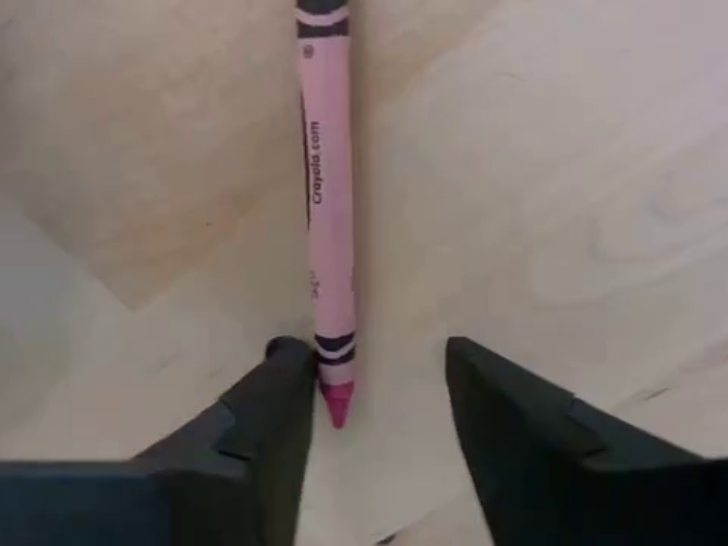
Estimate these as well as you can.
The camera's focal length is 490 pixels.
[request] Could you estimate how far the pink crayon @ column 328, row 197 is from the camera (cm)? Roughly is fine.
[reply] 9
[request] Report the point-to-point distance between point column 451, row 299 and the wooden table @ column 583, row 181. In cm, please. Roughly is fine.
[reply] 3
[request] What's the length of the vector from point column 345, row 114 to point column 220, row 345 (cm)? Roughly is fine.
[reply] 6
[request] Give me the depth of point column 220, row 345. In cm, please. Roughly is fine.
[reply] 11
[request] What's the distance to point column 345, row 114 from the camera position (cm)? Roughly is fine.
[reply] 9
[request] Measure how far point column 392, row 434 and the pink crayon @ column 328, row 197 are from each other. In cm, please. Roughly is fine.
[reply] 6
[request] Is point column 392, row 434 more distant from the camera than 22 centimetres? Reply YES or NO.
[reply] NO
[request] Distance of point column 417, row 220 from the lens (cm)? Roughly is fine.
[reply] 10
